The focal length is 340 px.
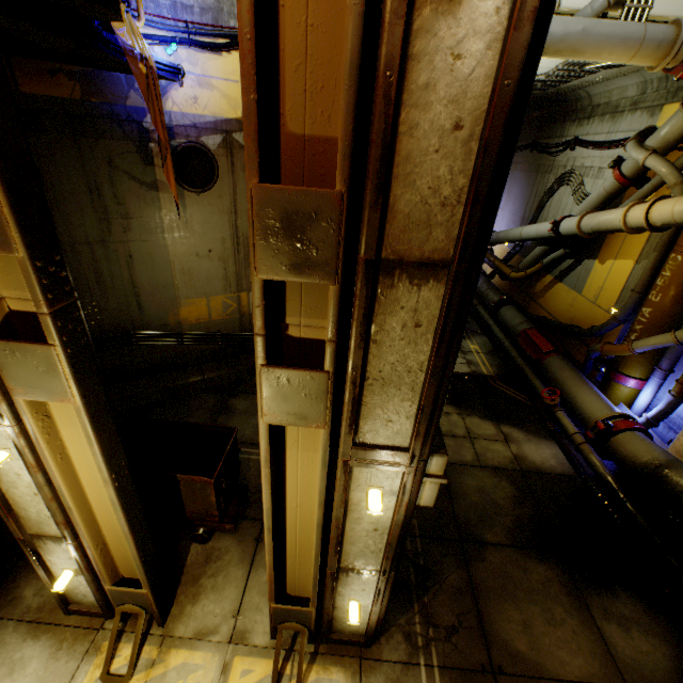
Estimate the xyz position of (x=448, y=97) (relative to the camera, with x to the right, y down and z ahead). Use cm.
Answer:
(47, -107, 150)

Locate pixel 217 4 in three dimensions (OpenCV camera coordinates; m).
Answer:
(-1.95, -5.28, 5.36)

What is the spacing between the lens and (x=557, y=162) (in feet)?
37.8

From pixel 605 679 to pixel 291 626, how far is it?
3.61m

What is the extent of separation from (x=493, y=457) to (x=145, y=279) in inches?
299

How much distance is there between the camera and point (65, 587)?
351cm

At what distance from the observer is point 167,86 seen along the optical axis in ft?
18.0

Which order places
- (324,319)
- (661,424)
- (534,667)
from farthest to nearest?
(661,424) > (534,667) > (324,319)

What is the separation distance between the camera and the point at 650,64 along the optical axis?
5469 millimetres

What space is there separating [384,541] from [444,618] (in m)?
2.24

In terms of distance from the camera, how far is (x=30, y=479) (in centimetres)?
295

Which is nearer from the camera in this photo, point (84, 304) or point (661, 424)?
point (84, 304)

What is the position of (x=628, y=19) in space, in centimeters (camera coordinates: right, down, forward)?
(455, -511, 542)

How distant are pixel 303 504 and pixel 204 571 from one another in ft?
8.70

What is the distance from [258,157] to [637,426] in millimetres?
8092

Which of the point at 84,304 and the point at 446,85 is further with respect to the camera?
the point at 84,304

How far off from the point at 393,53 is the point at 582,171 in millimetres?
11880

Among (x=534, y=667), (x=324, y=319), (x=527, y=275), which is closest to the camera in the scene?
(x=324, y=319)

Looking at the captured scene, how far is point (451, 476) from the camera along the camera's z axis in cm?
621

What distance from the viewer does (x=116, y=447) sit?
111 inches

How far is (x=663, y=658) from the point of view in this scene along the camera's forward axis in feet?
13.4

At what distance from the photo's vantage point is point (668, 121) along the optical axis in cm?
658

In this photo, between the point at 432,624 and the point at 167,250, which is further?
the point at 167,250
